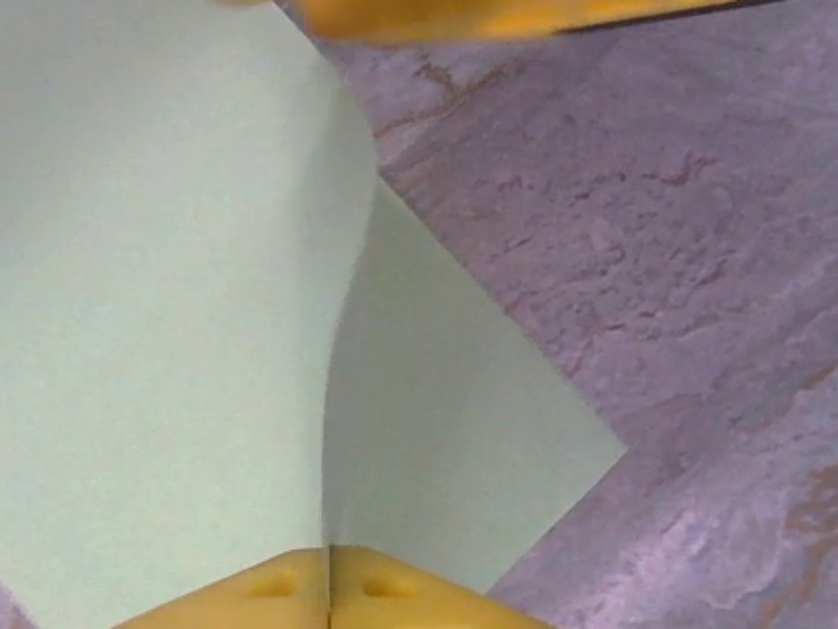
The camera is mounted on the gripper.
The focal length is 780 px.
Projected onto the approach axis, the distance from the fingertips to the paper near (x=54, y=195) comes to 7 cm.
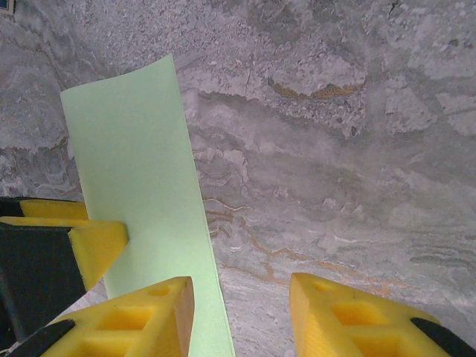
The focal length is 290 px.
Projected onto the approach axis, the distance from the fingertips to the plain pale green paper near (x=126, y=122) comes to 12 cm.
